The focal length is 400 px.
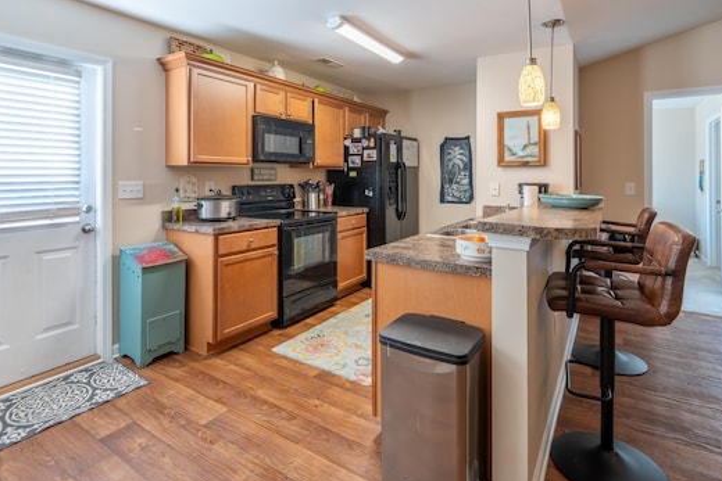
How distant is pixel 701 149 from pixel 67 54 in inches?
311

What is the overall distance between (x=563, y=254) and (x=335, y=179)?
2828 mm

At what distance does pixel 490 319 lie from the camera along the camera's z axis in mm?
1598

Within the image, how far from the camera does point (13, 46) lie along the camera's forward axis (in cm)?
229

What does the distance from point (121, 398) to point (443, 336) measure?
200 cm

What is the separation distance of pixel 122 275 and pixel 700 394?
374cm

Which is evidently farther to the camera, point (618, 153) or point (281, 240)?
point (618, 153)

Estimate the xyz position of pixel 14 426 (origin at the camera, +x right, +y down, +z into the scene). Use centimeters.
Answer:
(-178, 95, 210)

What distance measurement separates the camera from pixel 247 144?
3.35 metres

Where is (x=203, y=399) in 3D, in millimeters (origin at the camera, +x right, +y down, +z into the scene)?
(-910, 921, 2349)

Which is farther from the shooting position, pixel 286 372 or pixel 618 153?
pixel 618 153

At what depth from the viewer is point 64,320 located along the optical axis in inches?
106

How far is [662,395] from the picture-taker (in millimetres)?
2351

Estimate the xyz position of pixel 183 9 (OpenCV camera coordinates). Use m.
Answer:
(-1.20, -1.57, 2.66)

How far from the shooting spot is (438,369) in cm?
138

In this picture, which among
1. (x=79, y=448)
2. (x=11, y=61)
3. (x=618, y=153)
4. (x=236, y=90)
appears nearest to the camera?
(x=79, y=448)

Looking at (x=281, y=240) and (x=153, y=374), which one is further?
(x=281, y=240)

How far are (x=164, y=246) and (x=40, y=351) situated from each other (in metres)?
0.97

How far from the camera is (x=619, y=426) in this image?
81.9 inches

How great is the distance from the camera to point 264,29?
3.06 m

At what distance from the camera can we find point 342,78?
4.56m

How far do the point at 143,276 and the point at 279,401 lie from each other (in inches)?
49.1

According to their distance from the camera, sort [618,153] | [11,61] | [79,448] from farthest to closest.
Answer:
1. [618,153]
2. [11,61]
3. [79,448]
